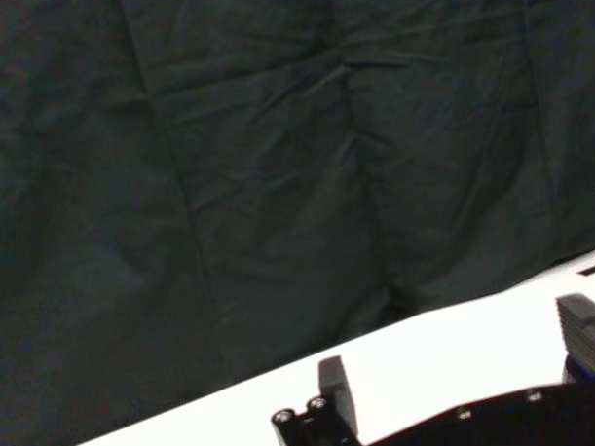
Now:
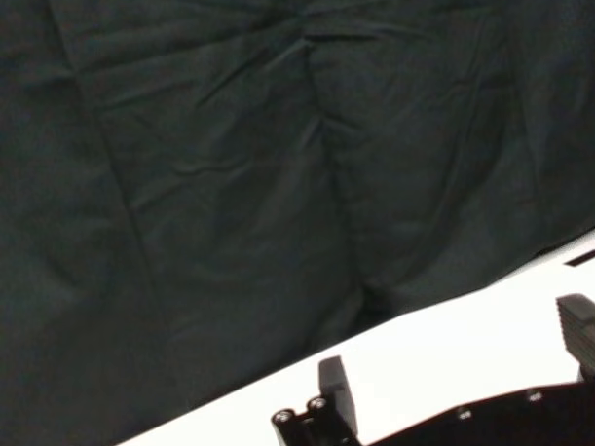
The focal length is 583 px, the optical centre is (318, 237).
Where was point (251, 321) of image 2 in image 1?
[288, 311]
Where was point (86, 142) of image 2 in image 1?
[156, 154]
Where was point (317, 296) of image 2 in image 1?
[347, 292]
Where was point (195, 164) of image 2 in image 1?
[245, 173]
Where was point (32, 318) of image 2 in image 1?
[106, 299]
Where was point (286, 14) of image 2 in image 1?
[329, 45]
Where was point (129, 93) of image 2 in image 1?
[193, 114]
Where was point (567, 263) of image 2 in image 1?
[580, 272]
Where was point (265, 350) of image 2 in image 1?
[299, 336]
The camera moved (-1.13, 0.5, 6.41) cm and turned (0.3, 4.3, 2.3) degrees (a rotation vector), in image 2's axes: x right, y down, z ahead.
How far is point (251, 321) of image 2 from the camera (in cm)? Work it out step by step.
In image 1: (288, 311)
Lens distortion: small
Without the rotation = (288, 311) rotated by (-0.3, -4.3, -2.3) degrees = (247, 317)
Shift in x = 247 - 251 = -4 px, too small to triangulate
Estimated depth: about 47.4 cm
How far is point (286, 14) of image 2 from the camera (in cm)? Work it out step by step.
In image 1: (329, 45)
Lens distortion: small
Without the rotation = (329, 45) rotated by (-0.3, -4.3, -2.3) degrees = (278, 49)
Shift in y = 49 - 14 = 35 px
Pixels from centre = 49 - 237 = -188 px
Depth = (focal length * move down - pixels from centre * move ahead) / shift = (583 * 0.5 - (-188) * 6.41) / 35 = (291.5 - (-1205.08)) / 35 = 1496.58 / 35 = 42.8 cm
